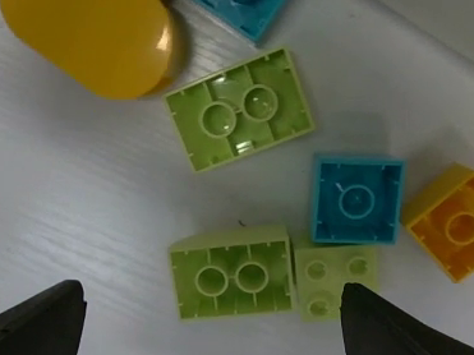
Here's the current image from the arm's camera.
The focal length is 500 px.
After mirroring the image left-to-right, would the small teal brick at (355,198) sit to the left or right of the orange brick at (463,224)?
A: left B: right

B

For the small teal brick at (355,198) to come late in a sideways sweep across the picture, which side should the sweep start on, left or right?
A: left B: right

A

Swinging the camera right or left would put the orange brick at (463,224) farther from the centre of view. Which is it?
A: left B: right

A

